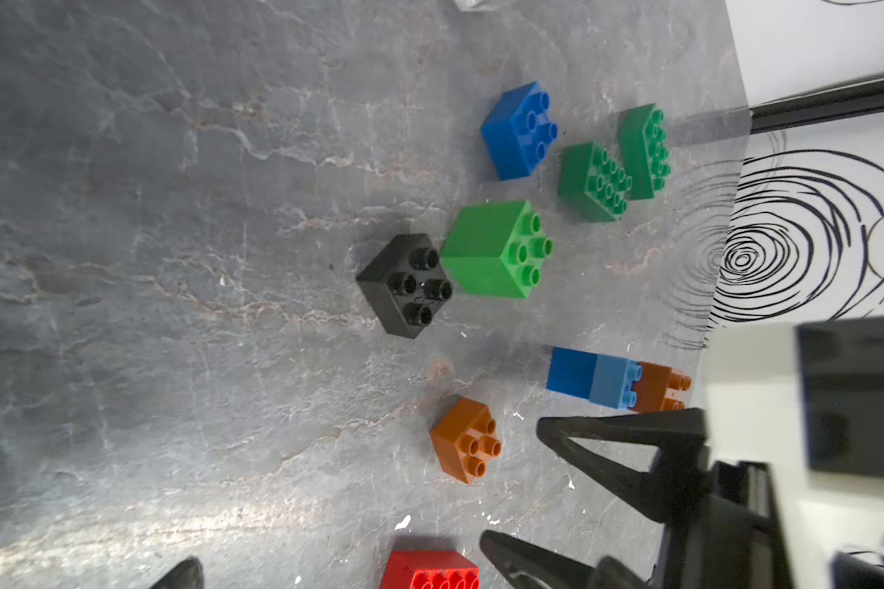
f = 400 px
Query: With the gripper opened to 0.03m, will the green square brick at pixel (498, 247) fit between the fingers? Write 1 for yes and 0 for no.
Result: 0
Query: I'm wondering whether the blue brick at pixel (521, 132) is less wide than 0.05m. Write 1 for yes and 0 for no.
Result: 1
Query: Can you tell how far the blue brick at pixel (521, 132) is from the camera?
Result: 0.203m
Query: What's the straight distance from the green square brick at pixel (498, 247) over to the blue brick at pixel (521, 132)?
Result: 0.068m
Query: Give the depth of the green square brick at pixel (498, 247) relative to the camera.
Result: 0.180m
